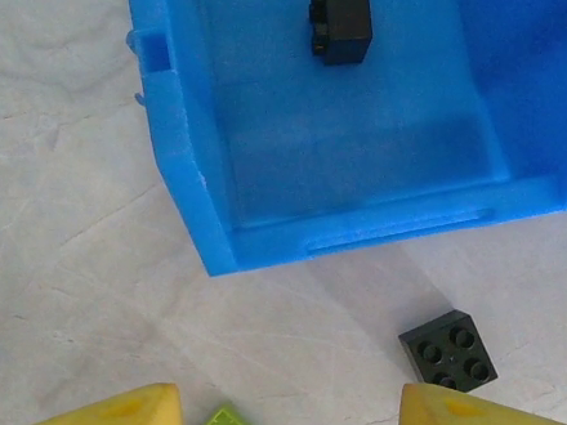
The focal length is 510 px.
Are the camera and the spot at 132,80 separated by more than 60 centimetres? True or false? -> False
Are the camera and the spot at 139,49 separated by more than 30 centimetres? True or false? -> False
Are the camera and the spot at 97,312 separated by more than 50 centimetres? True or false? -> False
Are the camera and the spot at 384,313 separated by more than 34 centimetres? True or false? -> False
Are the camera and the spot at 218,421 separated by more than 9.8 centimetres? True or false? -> True
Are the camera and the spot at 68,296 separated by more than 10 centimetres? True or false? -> True
